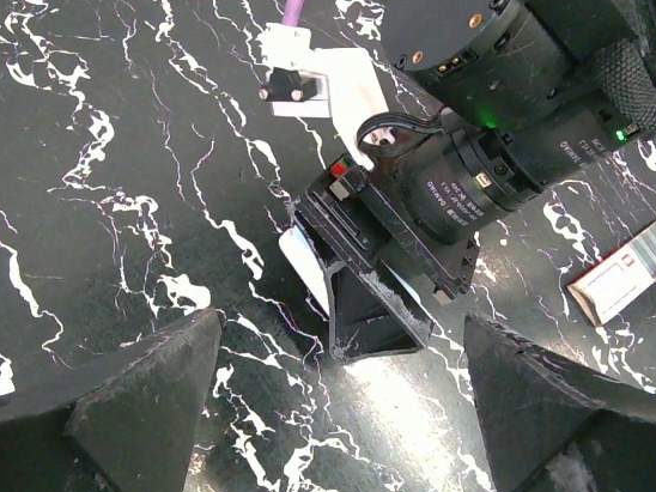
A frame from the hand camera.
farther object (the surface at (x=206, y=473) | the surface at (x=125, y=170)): The surface at (x=125, y=170).
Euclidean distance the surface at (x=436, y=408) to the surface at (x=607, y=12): 27.6cm.
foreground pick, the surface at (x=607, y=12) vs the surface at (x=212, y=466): The surface at (x=607, y=12).
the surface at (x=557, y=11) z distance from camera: 13.9cm.
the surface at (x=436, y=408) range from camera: 33.8cm.
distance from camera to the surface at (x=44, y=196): 34.5cm.
